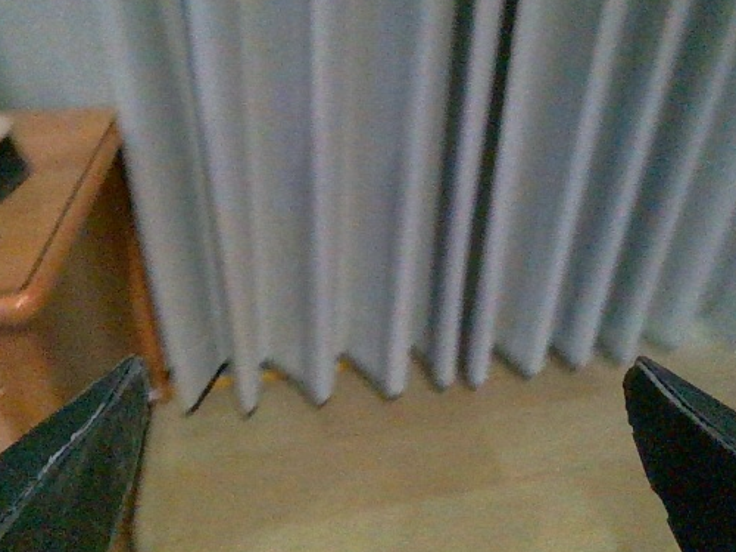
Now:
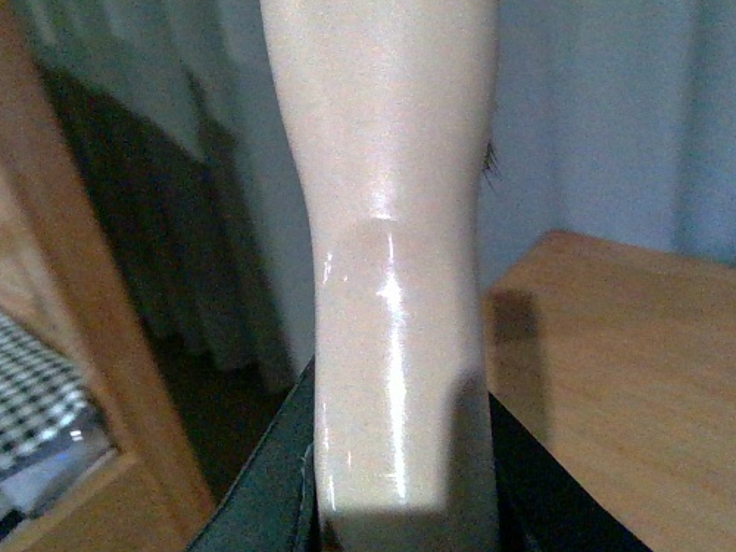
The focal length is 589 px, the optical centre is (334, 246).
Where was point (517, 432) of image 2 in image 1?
on the gripper
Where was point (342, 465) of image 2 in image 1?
moved
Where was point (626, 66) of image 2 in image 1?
out of view
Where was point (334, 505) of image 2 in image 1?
moved
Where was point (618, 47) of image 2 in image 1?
out of view
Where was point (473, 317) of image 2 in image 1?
moved
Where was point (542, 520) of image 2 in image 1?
on the gripper
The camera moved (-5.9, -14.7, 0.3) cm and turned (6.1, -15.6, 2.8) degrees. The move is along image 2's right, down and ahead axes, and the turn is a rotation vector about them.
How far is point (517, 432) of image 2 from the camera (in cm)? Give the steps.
In image 1: it moves with the camera, so can't triangulate
Depth by eye ≈ 8.0 cm
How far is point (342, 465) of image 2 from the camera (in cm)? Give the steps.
In image 1: it moved, so can't triangulate
Depth by eye ≈ 7.1 cm
